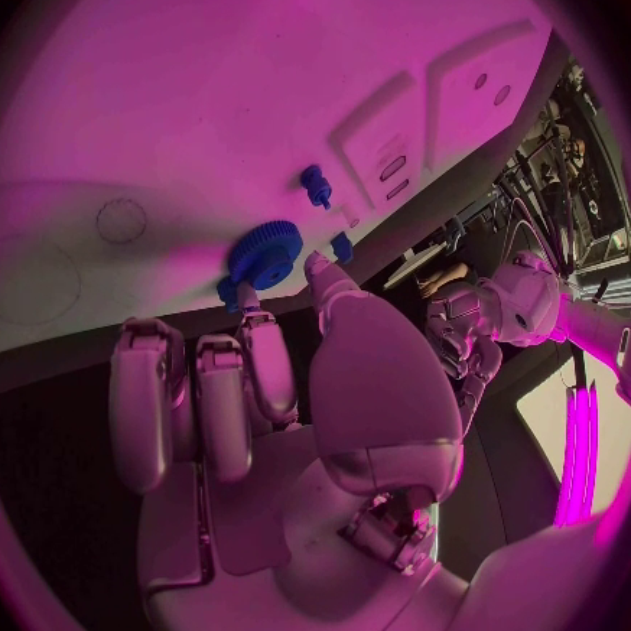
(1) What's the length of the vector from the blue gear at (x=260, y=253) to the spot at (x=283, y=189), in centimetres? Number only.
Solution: 3.9
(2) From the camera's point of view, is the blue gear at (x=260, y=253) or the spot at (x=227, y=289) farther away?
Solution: spot at (x=227, y=289)
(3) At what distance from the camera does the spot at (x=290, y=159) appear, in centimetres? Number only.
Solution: 8.6
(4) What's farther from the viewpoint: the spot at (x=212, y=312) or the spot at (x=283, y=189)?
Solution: spot at (x=212, y=312)
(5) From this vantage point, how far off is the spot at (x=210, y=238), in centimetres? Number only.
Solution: 10.1
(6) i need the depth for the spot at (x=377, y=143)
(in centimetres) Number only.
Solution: 9.3
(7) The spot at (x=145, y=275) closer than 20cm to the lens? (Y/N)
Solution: Y
